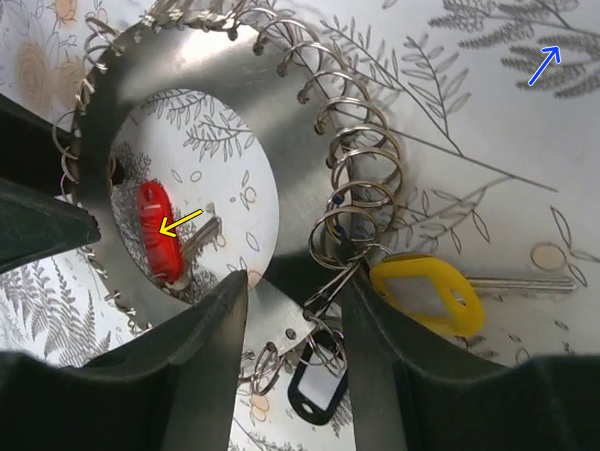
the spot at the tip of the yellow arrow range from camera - 20.0 centimetres
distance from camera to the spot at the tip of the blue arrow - 10.5 centimetres
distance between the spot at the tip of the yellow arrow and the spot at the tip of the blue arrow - 16.6 centimetres
